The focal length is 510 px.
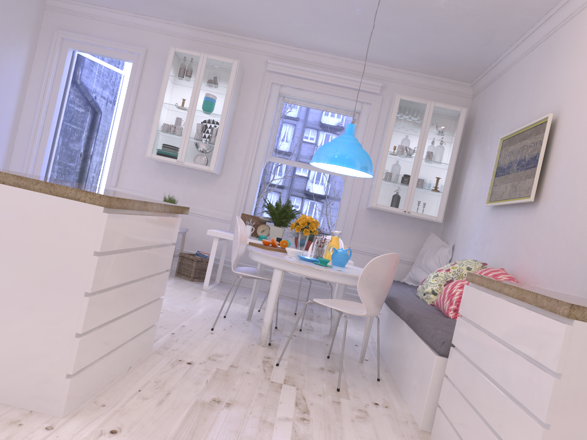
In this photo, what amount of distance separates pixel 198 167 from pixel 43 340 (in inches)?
159

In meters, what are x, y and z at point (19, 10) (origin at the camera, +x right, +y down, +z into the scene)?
(-3.14, -2.41, 5.84)

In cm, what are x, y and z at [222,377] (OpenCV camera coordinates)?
(-38, 84, 271)

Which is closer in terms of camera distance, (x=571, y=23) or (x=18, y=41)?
(x=571, y=23)

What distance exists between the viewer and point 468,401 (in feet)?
7.22

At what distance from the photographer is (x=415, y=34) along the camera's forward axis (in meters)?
4.94

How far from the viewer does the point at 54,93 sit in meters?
6.32

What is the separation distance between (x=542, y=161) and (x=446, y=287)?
1146mm

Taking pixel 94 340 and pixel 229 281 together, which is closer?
pixel 94 340

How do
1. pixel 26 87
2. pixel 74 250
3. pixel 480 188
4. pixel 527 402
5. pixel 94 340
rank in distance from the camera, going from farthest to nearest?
pixel 26 87, pixel 480 188, pixel 94 340, pixel 74 250, pixel 527 402

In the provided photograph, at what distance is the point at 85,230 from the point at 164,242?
0.80 m

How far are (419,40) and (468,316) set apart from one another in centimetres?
353

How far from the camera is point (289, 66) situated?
603cm

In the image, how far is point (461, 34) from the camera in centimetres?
472

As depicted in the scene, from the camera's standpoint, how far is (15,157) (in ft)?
20.6

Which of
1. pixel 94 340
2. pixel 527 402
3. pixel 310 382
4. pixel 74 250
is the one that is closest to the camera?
pixel 527 402

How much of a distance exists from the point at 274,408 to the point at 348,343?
188 centimetres

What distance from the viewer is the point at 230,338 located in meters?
3.55

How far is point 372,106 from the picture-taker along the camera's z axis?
6.10m

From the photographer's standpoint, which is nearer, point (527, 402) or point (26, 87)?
point (527, 402)

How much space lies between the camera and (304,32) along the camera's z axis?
5560 millimetres

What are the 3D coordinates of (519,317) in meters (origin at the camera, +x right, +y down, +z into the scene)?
(0.82, 0.35, 1.84)

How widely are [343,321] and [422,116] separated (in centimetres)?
244
